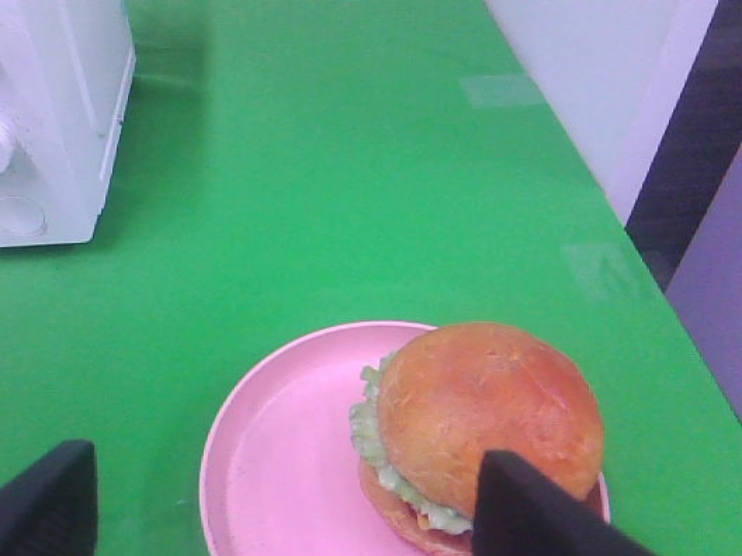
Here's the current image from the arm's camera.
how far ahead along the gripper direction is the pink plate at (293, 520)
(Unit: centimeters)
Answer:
21.3 cm
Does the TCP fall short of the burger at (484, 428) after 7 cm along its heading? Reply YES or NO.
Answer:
YES
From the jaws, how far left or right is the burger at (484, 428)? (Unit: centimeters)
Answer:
right 8.7 cm
